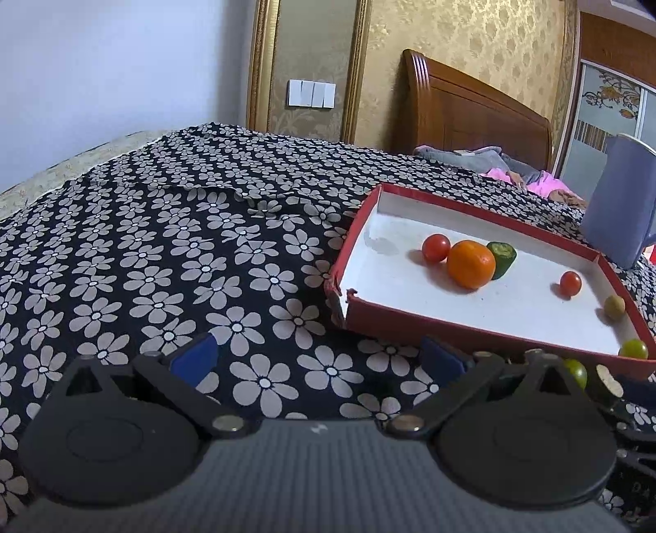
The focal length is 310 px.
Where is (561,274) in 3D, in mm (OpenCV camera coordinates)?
(287, 15, 276)

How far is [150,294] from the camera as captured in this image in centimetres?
19.2

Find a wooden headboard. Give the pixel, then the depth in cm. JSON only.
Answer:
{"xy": [472, 111], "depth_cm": 124.7}

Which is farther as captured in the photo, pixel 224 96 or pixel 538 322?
pixel 224 96

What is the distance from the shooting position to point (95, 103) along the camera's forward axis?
63.1 cm

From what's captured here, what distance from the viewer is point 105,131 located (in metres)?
0.696

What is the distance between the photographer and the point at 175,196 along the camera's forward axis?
1.077 feet

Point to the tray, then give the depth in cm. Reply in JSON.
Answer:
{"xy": [451, 330], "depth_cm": 15.9}

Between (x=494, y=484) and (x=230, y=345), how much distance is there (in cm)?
15.3

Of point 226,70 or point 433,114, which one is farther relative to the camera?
point 433,114

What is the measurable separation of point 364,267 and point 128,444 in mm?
218

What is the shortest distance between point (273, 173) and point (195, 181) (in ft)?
0.373

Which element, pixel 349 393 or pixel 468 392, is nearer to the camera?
pixel 468 392

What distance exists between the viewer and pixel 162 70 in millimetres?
704

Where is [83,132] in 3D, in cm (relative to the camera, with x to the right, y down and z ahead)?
(-70.0, -38.6, 65.0)

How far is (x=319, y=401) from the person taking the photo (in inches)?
5.62

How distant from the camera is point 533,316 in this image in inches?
8.49

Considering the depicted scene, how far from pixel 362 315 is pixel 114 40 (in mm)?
993

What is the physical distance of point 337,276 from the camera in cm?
18.7
